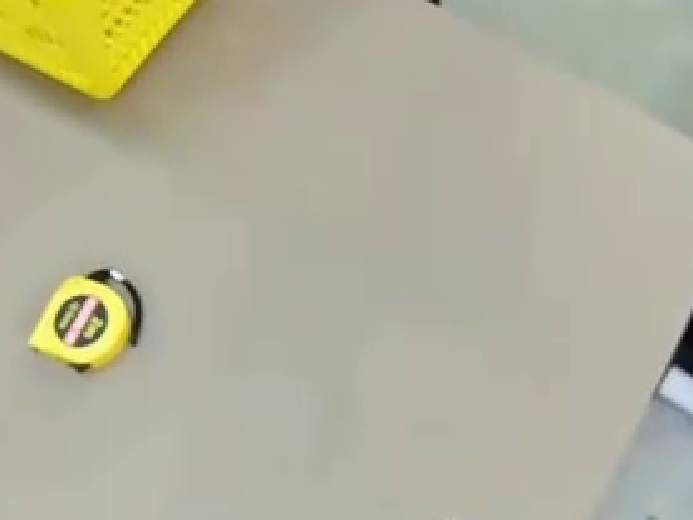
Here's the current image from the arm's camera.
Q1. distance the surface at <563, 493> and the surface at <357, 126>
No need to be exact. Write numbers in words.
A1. Thirty-one centimetres

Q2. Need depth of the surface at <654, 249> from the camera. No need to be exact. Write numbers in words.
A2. Sixty-five centimetres

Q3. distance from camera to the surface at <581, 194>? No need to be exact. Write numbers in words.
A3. Sixty-seven centimetres

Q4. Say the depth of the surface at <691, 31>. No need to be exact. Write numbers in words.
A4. One hundred ninety-three centimetres

